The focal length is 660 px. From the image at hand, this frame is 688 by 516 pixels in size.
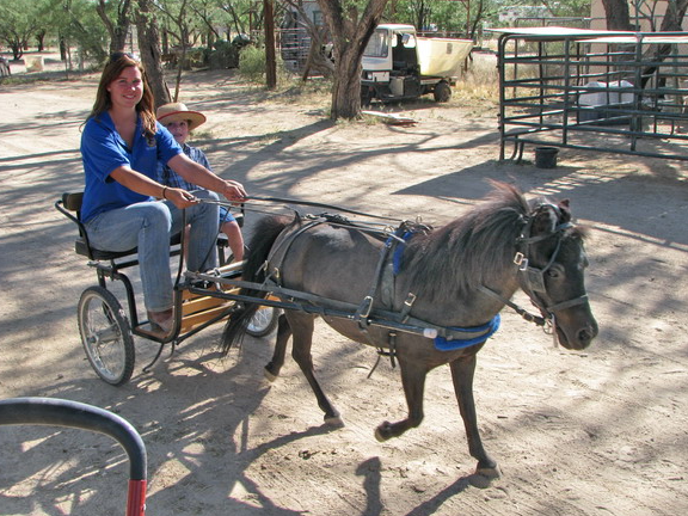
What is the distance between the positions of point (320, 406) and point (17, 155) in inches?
440

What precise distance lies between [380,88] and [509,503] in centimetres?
1690

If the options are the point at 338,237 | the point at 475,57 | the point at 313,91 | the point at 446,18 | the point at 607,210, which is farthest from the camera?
the point at 446,18

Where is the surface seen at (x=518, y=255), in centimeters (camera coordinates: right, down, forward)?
(73, -1, 277)

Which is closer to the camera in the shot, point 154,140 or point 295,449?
point 295,449

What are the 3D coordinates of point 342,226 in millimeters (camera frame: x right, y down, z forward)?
(-9, -168, 3532)

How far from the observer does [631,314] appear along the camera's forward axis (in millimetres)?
5152

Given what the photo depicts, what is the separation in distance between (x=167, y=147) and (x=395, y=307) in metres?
2.00

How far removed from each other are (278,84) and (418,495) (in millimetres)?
21818

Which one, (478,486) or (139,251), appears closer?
(478,486)

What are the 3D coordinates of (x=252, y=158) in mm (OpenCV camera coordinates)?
(-1641, -1792, 11928)

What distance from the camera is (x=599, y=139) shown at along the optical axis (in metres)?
13.0

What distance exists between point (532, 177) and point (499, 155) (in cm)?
129

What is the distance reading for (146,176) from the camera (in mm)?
4198

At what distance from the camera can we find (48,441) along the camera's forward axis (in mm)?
3678

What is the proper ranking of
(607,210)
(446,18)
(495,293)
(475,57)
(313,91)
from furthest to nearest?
1. (446,18)
2. (475,57)
3. (313,91)
4. (607,210)
5. (495,293)

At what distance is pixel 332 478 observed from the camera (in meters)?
3.31

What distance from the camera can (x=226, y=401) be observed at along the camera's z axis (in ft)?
13.5

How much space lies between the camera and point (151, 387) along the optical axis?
14.1ft

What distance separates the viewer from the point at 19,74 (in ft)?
110

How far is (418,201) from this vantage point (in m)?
8.56

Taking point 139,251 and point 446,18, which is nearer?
point 139,251

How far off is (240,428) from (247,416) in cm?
13
